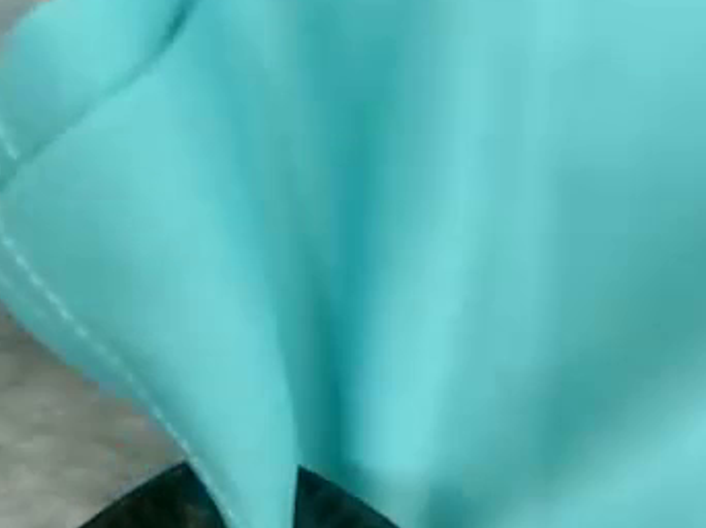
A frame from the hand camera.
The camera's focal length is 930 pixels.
**Question:** Range to the teal shirt @ <566, 250>?
(A) 125 millimetres (B) 87 millimetres
**Answer:** A

**Question:** What's the range from the camera to the point at <36, 77>?
(A) 60 millimetres (B) 31 millimetres (C) 114 millimetres (D) 217 millimetres
**Answer:** C

**Question:** Could you estimate how far the point at <626, 54> is from the camera?
(A) 82 millimetres (B) 170 millimetres (C) 118 millimetres
**Answer:** C

